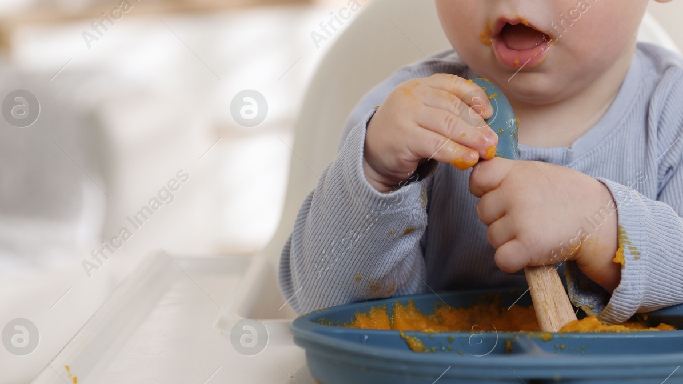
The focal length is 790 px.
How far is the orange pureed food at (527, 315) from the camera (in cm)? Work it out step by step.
Edge pixels: (344, 326), (671, 326)
True span ≈ 25.4 cm
Apparent span = 671 − 344 = 327 px
Distance = focal length × true span / apparent span = 790 × 25.4 / 327 = 61.4 cm
